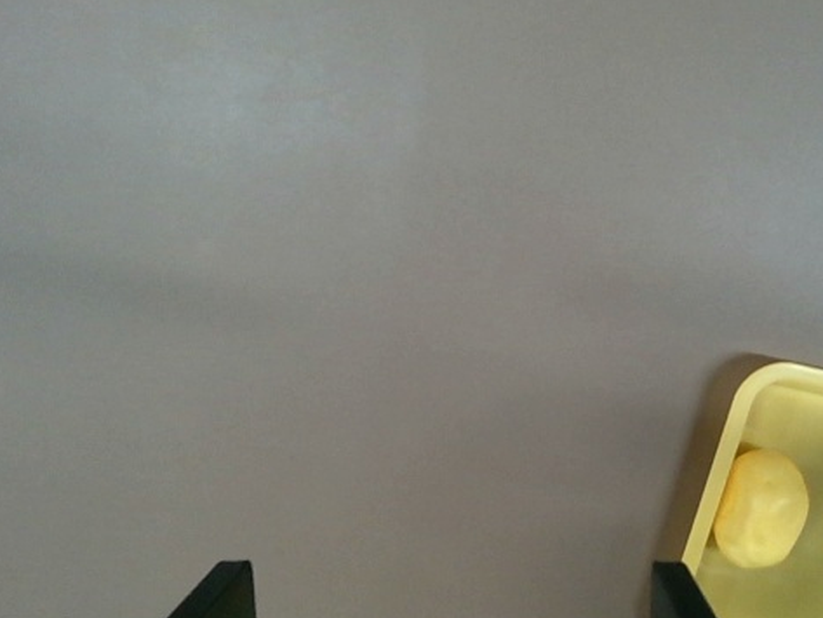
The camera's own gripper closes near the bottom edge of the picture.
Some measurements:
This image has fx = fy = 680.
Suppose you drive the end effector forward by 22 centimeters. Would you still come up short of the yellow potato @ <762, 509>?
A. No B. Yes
B.
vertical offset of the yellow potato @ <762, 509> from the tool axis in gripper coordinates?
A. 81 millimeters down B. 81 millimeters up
A.
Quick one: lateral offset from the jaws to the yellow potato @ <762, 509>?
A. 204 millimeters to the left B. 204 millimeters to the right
B.
